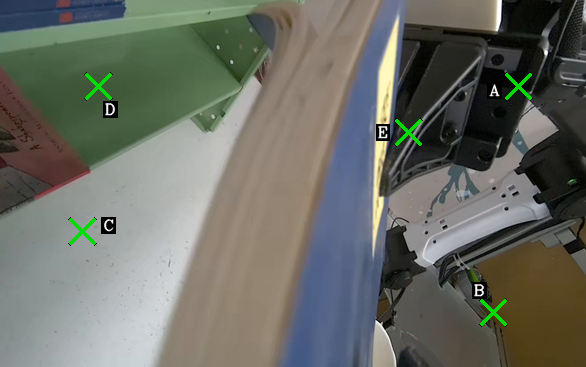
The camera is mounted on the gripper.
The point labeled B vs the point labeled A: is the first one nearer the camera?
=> no
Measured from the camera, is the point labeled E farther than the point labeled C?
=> no
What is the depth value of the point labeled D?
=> 32.8 cm
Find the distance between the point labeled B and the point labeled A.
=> 98.5 cm
